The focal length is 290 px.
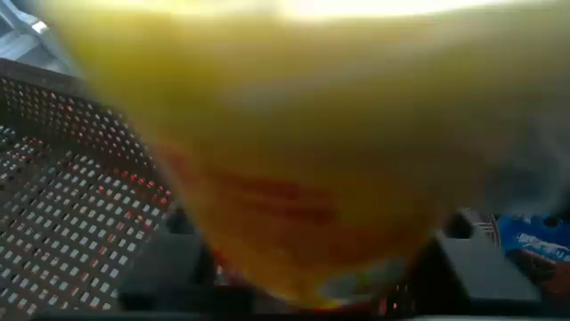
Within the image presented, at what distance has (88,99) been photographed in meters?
0.239

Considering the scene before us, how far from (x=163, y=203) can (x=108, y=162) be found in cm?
7.9

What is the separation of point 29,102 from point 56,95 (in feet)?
0.172

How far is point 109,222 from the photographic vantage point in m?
0.255

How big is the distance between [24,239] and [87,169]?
0.075 m

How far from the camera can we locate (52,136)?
30.4 cm

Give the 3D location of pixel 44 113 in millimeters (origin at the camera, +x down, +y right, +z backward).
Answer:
(-49, -237, -283)

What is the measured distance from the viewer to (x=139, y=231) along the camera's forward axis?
0.247 meters

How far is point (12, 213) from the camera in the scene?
0.873 feet

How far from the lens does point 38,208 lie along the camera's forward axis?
0.268 m

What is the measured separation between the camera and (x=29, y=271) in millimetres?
234

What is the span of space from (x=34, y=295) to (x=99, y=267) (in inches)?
1.93

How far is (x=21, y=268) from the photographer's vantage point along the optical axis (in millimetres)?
236

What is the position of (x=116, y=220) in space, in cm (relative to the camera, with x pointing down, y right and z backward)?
(4.8, -14.9, -25.4)
